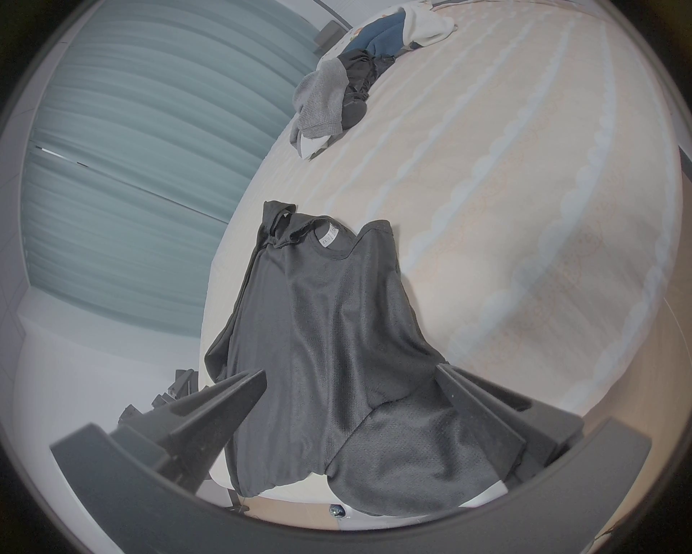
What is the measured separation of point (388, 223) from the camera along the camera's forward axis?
0.16 metres

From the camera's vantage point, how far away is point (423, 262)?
0.451 feet

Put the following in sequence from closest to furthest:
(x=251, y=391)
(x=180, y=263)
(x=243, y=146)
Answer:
(x=251, y=391) → (x=243, y=146) → (x=180, y=263)

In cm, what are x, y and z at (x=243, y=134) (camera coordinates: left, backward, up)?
(73.2, -103.4, 102.9)

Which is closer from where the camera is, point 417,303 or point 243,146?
point 417,303

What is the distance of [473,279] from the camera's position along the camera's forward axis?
10.8 cm

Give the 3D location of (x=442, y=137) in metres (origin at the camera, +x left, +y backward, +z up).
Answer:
(-0.099, -0.149, 0.143)

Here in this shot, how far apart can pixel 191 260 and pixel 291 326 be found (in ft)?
5.96

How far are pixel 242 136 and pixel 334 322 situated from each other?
1.55 metres

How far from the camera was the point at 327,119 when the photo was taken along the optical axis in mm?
263

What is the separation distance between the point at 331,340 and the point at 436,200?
15.0 cm

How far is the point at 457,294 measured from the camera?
0.373 feet

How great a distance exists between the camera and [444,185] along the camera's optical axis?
138 millimetres

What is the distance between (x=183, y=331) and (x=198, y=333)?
191 mm

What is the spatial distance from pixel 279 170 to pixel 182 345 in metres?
2.46

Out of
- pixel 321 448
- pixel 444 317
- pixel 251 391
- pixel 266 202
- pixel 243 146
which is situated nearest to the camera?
pixel 251 391

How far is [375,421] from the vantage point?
0.11m

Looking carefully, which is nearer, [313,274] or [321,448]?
[321,448]

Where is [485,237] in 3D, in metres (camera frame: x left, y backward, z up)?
(-0.096, -0.108, 0.027)

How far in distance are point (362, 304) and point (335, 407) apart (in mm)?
91

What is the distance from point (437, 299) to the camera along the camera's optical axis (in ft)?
0.40

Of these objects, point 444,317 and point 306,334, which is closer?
point 444,317

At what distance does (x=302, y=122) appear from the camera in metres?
0.28
